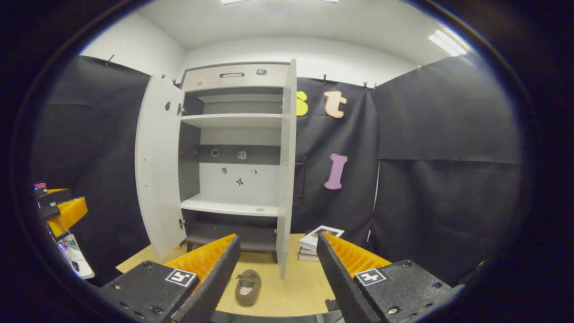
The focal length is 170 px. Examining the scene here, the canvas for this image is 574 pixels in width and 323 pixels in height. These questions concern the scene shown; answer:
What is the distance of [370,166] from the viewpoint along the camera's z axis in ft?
4.16

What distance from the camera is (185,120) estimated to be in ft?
2.08

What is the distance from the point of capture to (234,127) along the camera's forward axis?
3.046ft

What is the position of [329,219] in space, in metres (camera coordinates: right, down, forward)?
(0.360, 0.544, 1.254)

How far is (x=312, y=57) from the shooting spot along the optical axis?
1.42 m

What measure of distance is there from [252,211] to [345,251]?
2.041 feet

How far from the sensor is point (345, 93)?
4.342 feet

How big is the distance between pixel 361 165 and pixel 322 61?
1256 millimetres

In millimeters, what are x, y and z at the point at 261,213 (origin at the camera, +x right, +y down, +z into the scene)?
(-109, 250, 661)

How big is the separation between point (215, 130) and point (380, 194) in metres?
1.36

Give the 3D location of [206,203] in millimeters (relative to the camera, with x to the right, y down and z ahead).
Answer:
(-392, 229, 704)

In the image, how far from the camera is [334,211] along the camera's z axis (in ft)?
4.13

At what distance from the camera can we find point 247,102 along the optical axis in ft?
2.92

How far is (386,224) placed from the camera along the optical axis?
1041 mm

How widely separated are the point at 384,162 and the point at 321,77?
1.05m

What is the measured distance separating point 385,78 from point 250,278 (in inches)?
89.60

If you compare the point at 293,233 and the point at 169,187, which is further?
the point at 293,233

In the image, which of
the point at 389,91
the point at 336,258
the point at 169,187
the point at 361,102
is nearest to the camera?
the point at 336,258

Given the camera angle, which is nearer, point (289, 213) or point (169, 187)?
point (289, 213)

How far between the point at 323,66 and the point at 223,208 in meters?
1.66

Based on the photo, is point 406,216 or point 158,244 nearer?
point 158,244

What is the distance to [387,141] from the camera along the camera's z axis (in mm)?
1149

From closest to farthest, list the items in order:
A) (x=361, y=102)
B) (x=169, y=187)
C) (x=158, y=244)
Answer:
(x=158, y=244)
(x=169, y=187)
(x=361, y=102)
